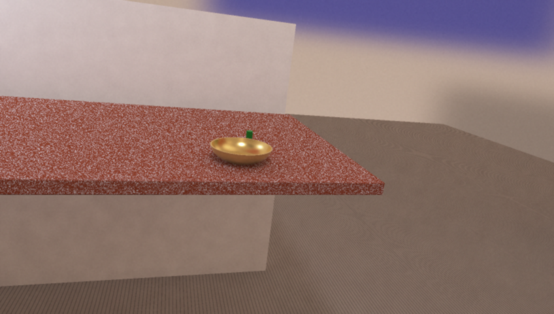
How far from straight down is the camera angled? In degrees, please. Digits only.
73

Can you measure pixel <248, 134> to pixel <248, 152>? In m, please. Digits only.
0.13

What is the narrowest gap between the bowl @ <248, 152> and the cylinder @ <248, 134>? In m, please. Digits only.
0.10

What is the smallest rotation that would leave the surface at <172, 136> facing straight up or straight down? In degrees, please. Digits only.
0

